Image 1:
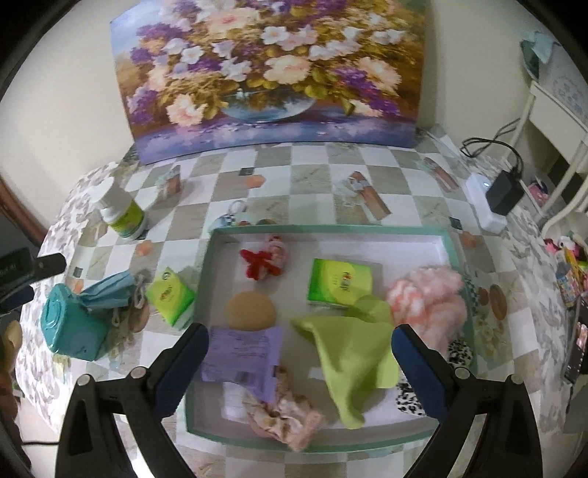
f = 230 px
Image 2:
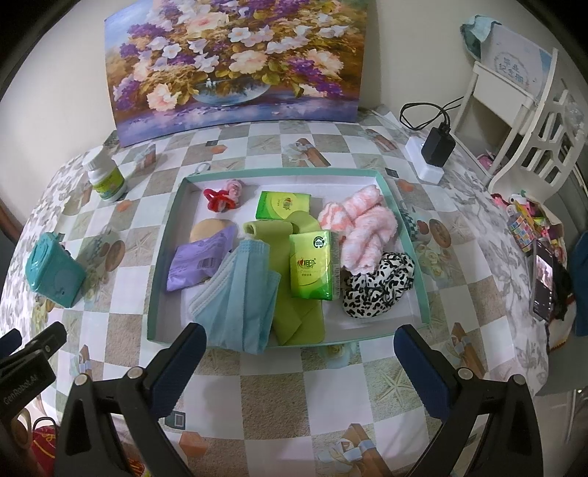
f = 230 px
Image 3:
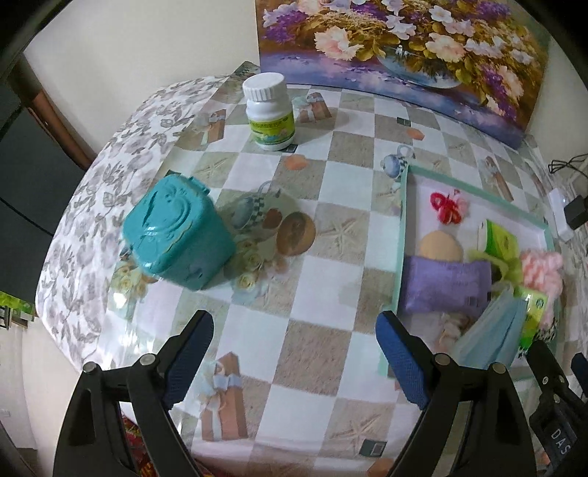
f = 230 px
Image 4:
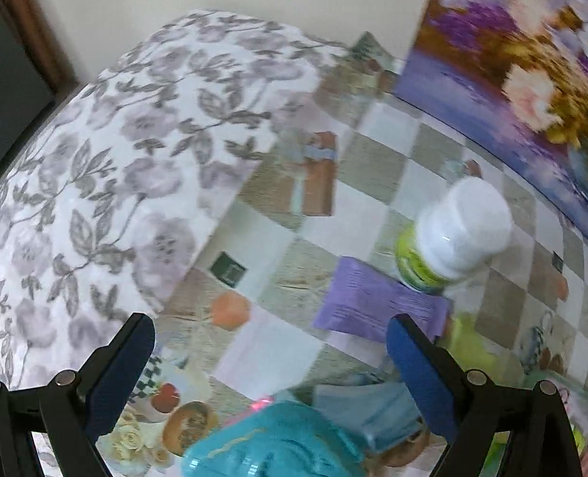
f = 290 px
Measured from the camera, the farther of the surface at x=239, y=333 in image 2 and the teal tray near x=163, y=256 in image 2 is the teal tray near x=163, y=256 in image 2.
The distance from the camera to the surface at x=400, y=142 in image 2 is 42.0 cm.
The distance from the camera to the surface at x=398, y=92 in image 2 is 45.0 cm.
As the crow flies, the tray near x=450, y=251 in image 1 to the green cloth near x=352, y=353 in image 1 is 18.5 cm.
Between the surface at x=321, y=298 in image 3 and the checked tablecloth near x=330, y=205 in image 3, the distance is 10.6 cm.
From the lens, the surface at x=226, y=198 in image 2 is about 28.1 cm away.
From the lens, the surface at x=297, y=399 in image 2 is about 18.7 cm away.
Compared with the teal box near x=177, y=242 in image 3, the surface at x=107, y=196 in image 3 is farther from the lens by 15.2 cm.
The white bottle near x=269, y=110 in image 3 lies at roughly 22.6 cm from the camera.
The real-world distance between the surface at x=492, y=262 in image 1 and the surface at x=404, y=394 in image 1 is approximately 24.6 cm.
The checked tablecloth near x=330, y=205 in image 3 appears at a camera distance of 25.2 cm.
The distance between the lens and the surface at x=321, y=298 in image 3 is 21.6 cm.
